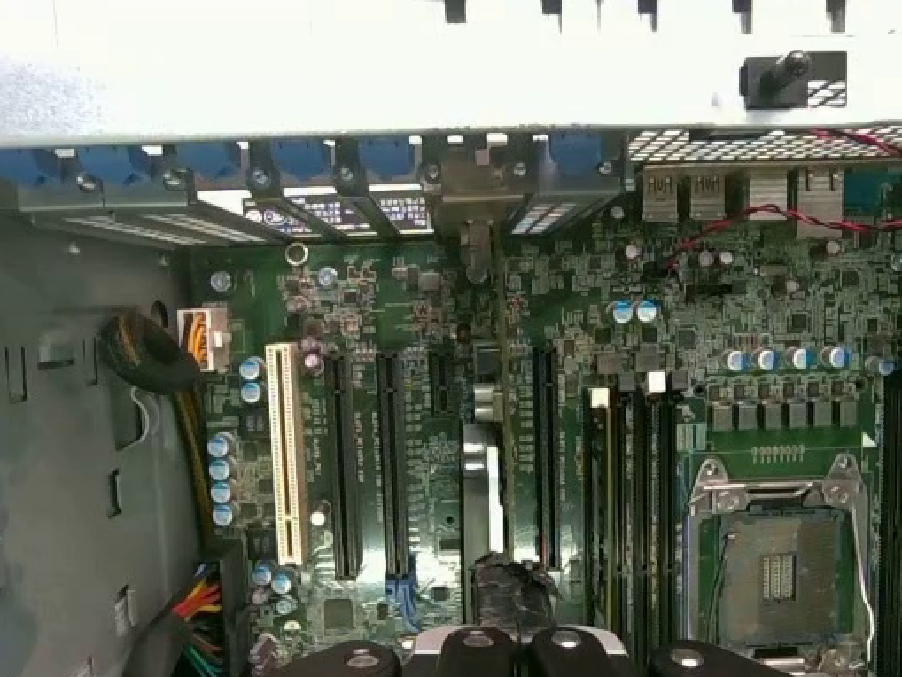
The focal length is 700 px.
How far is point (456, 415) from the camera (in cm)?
27.8
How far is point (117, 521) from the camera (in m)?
0.221
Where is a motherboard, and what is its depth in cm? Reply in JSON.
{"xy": [637, 415], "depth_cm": 27.8}
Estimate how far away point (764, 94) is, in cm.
12.5
